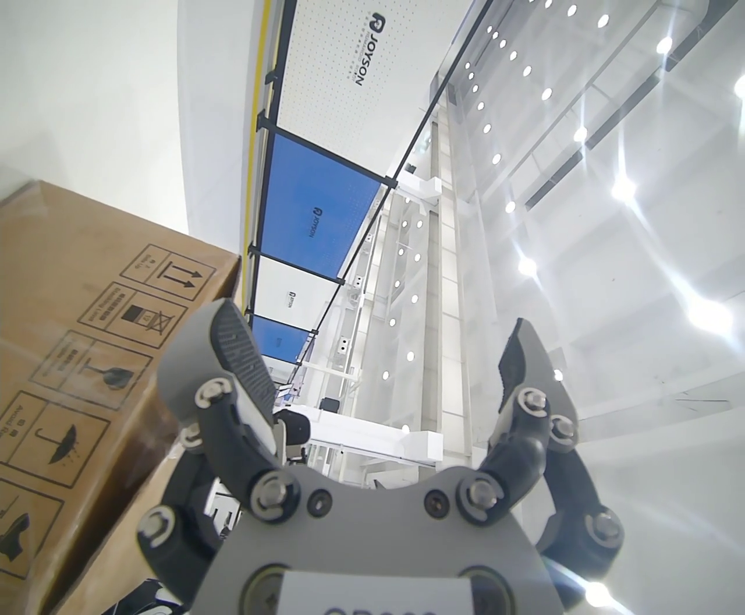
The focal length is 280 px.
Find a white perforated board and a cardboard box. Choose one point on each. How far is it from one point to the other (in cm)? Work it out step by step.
White perforated board: at (363, 120), depth ~ 202.2 cm
Cardboard box: at (96, 285), depth ~ 16.5 cm
Offset across the image ~ 137.5 cm
Depth offset = 202.2 - 16.5 = 185.7 cm
Total distance = sqrt(offset across the image**2 + depth offset**2) = sqrt(137.5**2 + 185.7**2) = 231.1 cm
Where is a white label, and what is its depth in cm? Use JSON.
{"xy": [306, 592], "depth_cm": 4.5}
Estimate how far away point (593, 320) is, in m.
3.653
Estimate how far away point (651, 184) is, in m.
3.362
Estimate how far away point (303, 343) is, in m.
4.397
